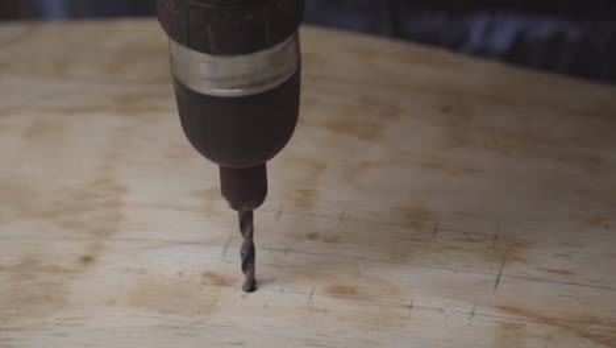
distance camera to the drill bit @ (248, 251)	530 mm
